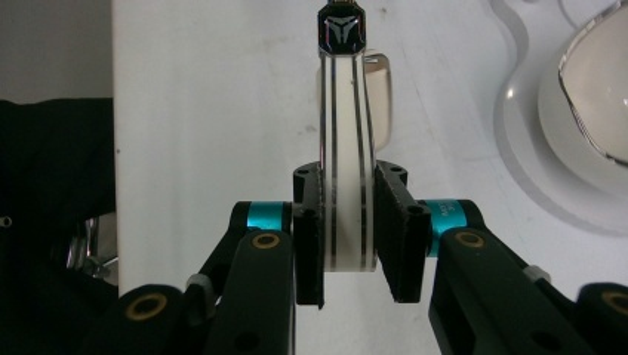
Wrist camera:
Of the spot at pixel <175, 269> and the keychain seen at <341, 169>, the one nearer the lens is the keychain seen at <341, 169>.
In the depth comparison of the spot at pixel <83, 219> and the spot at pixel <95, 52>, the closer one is the spot at pixel <83, 219>.
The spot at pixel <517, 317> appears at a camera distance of 4.8 centimeters.
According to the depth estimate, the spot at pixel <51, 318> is 31.0 centimeters from the camera.
